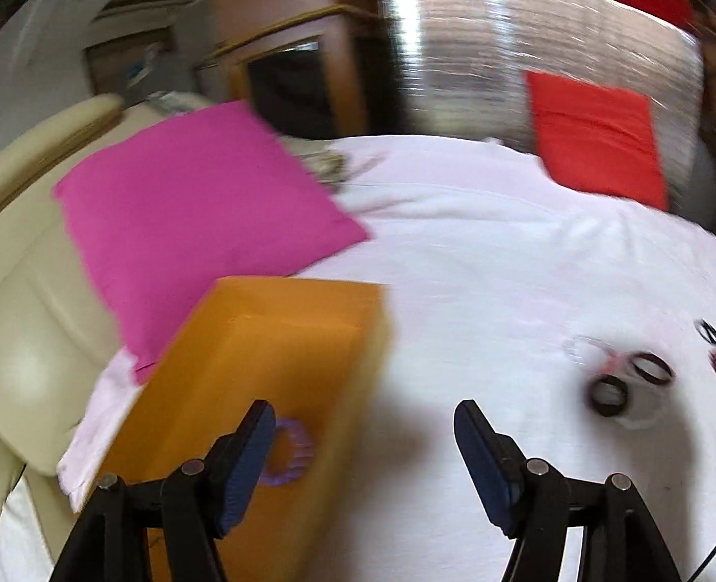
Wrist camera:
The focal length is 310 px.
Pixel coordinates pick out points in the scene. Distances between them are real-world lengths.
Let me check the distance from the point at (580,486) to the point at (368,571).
166 millimetres.
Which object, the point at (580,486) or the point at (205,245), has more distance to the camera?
The point at (205,245).
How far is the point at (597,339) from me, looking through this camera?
248 millimetres.
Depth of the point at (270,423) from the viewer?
102 millimetres.
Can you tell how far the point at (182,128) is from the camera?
380 millimetres.
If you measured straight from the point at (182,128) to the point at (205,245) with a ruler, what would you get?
220 millimetres.
